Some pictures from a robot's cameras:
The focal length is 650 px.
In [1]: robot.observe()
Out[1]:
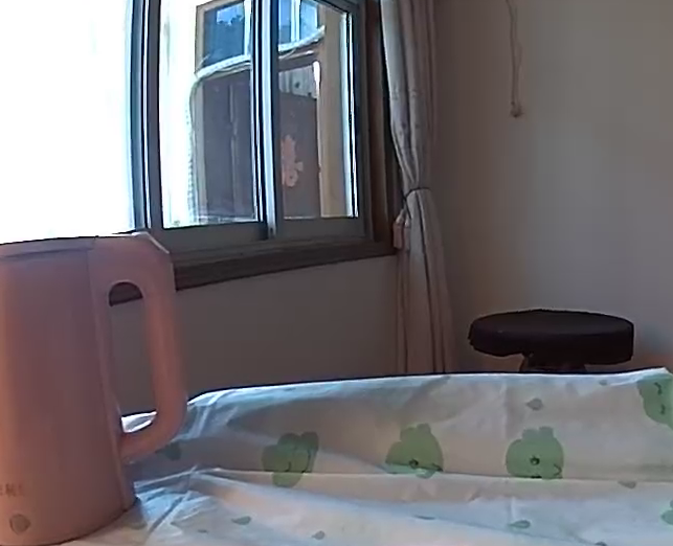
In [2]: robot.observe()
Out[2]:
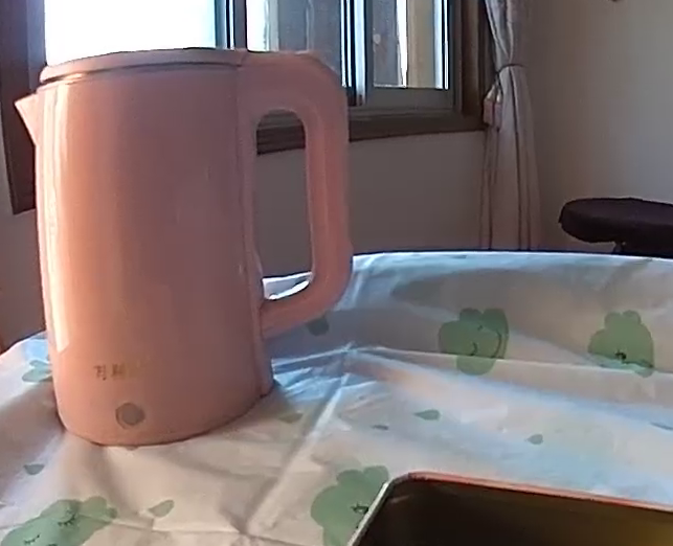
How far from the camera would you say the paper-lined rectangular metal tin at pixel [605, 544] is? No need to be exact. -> 188 millimeters
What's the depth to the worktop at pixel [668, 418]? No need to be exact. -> 316 millimeters
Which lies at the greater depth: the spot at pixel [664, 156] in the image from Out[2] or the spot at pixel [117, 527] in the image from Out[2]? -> the spot at pixel [664, 156] in the image from Out[2]
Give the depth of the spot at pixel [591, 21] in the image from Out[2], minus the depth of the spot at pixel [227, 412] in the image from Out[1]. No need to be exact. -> 1798 millimeters
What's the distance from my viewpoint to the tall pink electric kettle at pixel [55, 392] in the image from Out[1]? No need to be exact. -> 420 millimeters
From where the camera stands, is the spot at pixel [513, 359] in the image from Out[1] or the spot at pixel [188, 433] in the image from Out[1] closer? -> the spot at pixel [188, 433] in the image from Out[1]
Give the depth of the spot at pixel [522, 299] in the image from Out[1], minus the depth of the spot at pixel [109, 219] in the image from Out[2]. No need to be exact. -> 2287 millimeters
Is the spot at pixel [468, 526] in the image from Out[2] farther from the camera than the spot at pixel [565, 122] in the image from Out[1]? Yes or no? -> no
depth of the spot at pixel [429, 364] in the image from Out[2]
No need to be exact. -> 387 millimeters
